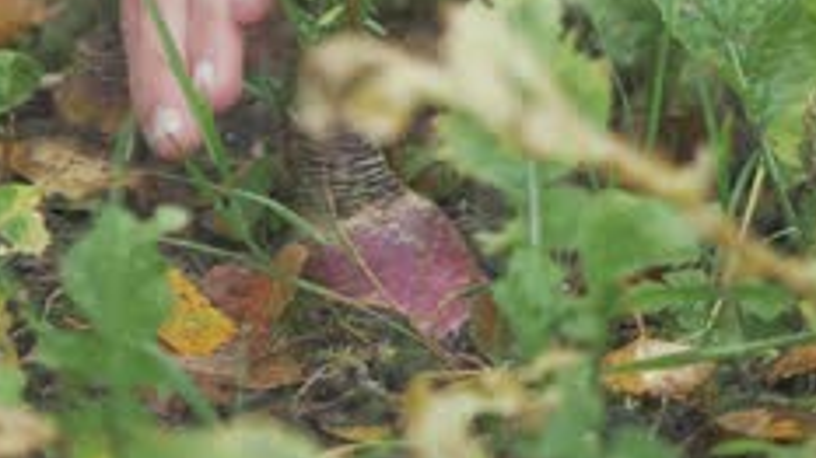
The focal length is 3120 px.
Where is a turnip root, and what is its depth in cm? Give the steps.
Pixel: (383, 239)
Edges: (295, 141), (464, 323)
Span in the image = √((464 − 295)² + (323 − 141)²) = 248 px
Physical span ≈ 7.8 cm
Depth = focal length × physical span ÷ span in the image = 3120 × 7.8 ÷ 248 = 98.1 cm
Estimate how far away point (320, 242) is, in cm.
98.4
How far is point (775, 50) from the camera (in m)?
0.983
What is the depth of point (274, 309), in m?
0.968
